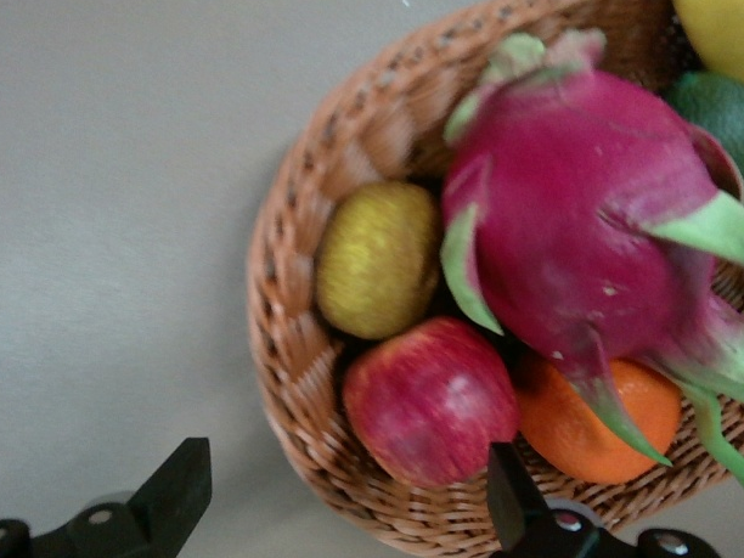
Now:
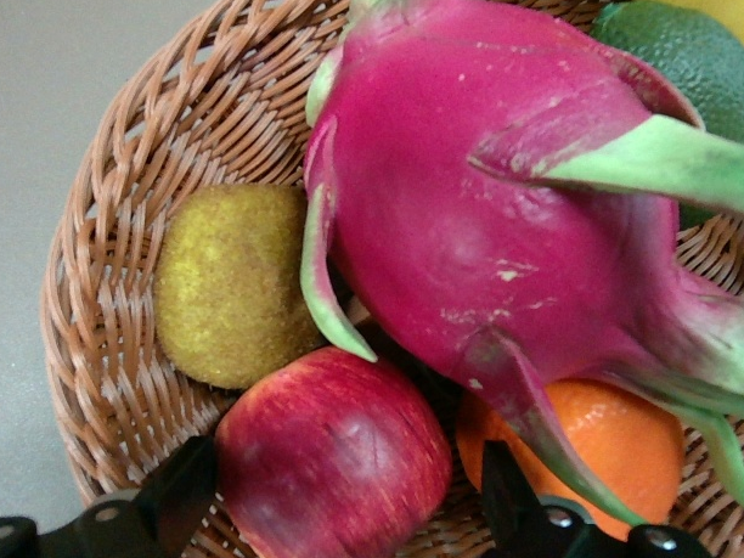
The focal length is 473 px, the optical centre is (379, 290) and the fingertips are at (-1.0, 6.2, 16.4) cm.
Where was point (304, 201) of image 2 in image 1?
[439, 205]
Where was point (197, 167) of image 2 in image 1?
[358, 164]
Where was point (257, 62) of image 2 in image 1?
[416, 88]
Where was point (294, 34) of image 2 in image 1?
[446, 69]
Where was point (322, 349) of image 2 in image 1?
[433, 320]
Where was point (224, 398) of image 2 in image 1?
[341, 340]
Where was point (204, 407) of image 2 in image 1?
[330, 347]
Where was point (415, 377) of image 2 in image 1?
[495, 345]
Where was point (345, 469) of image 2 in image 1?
[459, 412]
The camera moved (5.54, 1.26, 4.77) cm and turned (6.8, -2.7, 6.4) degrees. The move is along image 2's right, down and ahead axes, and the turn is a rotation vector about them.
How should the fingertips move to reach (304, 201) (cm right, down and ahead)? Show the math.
In image 1: (439, 205)
Lens distortion: small
Corrected for the turn = (439, 205) rotated by (-6.8, 2.7, -6.4) degrees = (454, 254)
Shift in x = 454 - 304 = 150 px
Pixels from centre = 454 - 379 = 75 px
Depth = (focal length * move right - pixels from centre * move ahead) / shift = (473 * 5.54 - 75 * 4.77) / 150 = (2620.42 - 357.75) / 150 = 2262.67 / 150 = 15.1 cm
Right of the camera = (x - centre x) * depth / focal length = (304 - 379) * 15.1 / 473 = -2.4 cm
Down from the camera = (y - centre y) * depth / focal length = (201 - 290) * 15.1 / 473 = -2.8 cm
Offset = (right, down, depth) - fingertips = (-2.4, -2.8, 15.1) - (-1.0, 6.2, 16.4) = (-1.4, -9.0, -1.3) cm
If I closed now, would that point be between the fingertips? no
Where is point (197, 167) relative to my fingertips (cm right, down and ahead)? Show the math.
In image 1: (358, 164)
Lens distortion: small
Corrected for the turn = (358, 164) rotated by (-6.8, 2.7, -6.4) degrees = (370, 224)
Shift in x = 370 - 197 = 173 px
Pixels from centre = 370 - 379 = -9 px
Depth = (focal length * move right - pixels from centre * move ahead) / shift = (473 * 5.54 - (-9) * 4.77) / 173 = (2620.42 - (-42.93)) / 173 = 2663.35 / 173 = 15.4 cm
Right of the camera = (x - centre x) * depth / focal length = (197 - 379) * 15.4 / 473 = -5.9 cm
Down from the camera = (y - centre y) * depth / focal length = (167 - 290) * 15.4 / 473 = -4.0 cm
Offset = (right, down, depth) - fingertips = (-5.9, -4.0, 15.4) - (-1.0, 6.2, 16.4) = (-4.9, -10.2, -1.0) cm
If I closed now, would that point be between the fingertips? no
